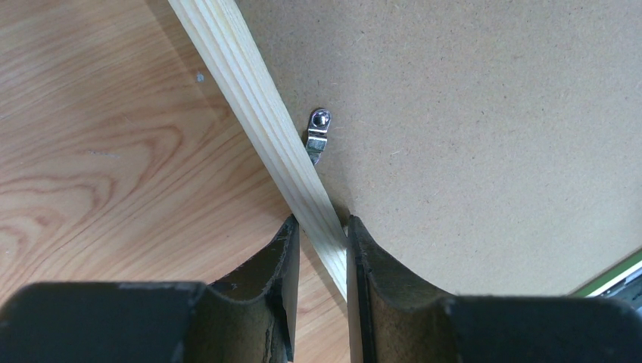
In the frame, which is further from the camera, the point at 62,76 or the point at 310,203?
the point at 310,203

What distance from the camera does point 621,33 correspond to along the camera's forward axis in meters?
0.157

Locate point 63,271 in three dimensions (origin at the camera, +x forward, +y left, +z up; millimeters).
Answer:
(125, 102, -34)

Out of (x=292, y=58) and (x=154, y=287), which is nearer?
(x=154, y=287)

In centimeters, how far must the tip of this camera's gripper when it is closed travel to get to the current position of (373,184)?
2.9

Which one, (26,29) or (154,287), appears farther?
(26,29)

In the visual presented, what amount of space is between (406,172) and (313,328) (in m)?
0.117

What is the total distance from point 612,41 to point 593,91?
0.025 metres

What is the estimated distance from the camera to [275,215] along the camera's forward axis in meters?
0.149

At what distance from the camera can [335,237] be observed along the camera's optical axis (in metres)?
0.152

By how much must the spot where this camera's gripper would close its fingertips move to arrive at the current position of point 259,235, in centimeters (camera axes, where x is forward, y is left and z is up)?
(0.2, 3.0, -0.6)

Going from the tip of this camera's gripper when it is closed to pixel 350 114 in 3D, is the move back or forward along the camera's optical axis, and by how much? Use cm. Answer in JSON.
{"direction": "back", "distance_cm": 2.0}

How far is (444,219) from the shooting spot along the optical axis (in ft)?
0.594

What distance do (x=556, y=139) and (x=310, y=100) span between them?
0.479 feet

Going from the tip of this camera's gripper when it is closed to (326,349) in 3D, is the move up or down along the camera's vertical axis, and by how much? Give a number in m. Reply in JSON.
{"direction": "down", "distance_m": 0.094}

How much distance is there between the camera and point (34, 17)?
0.285 ft

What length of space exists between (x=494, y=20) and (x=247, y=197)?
0.124 metres

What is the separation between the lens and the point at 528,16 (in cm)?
13.4

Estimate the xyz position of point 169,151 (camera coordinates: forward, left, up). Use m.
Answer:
(0.117, 0.057, 0.012)

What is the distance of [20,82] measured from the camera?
0.092 metres

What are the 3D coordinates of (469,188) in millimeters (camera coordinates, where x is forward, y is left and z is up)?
(175, -76, -2)

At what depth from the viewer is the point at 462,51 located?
0.432 feet

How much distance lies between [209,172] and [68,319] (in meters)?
0.100

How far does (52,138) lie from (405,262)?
16.9 centimetres

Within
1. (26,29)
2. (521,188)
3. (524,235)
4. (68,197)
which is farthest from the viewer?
(524,235)

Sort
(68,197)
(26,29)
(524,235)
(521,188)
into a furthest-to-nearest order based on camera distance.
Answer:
(524,235) → (521,188) → (68,197) → (26,29)

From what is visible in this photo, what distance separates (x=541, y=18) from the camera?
0.449ft
